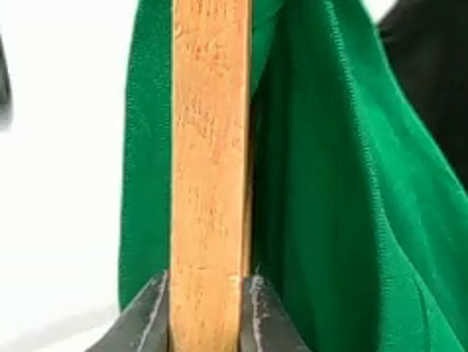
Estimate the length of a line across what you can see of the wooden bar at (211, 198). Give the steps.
Actual span: about 1.1 cm
Opposite edges: (172, 198), (251, 200)
Span in the image = sqrt((251 - 172)^2 + (200 - 198)^2) = 79 px
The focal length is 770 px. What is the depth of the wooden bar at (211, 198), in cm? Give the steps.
Distance from the camera = focal length * actual span / span in the image = 770 * 1.1 / 79 = 10.7 cm
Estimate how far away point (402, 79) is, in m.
0.571
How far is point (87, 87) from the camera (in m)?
0.868
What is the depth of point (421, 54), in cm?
57.5
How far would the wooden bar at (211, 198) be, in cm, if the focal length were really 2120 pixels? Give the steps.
Distance from the camera = focal length * actual span / span in the image = 2120 * 1.1 / 79 = 29.5 cm
